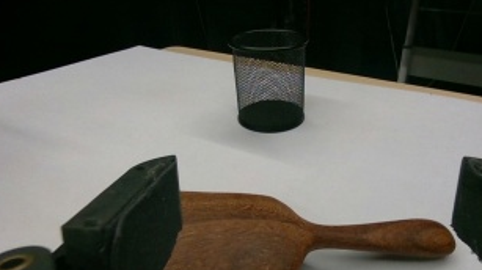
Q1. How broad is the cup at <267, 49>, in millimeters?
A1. 75

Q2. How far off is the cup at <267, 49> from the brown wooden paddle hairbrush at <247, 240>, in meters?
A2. 0.212

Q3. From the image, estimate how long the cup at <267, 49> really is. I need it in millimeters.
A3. 127

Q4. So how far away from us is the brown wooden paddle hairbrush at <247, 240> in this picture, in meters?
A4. 0.198

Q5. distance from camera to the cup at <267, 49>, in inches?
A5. 13.5

